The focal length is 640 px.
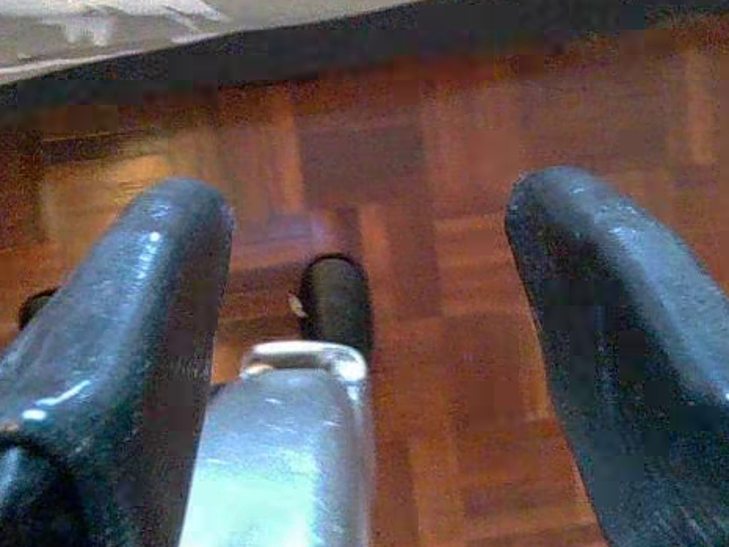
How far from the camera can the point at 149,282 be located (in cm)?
6.7

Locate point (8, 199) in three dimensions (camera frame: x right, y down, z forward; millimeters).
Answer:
(-366, -76, 642)

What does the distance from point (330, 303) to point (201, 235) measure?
547 mm

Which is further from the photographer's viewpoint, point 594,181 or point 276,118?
point 276,118

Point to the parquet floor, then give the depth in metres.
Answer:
[416, 193], 0.648 metres

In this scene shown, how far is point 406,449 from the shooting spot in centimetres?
69.2

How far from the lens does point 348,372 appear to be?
0.39 m

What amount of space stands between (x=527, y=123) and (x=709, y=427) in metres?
0.62

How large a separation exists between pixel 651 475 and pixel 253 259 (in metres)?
0.61

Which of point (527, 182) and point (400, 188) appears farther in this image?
point (400, 188)

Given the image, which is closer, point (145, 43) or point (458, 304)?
point (145, 43)

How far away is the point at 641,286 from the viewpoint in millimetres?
64

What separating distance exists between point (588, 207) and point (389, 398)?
2.036 ft

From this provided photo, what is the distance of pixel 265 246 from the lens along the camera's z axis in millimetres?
654

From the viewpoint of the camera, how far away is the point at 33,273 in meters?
0.66

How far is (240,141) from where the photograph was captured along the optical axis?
2.077 feet

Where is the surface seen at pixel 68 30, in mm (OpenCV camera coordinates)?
(-176, -144, 367)

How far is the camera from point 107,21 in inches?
14.26
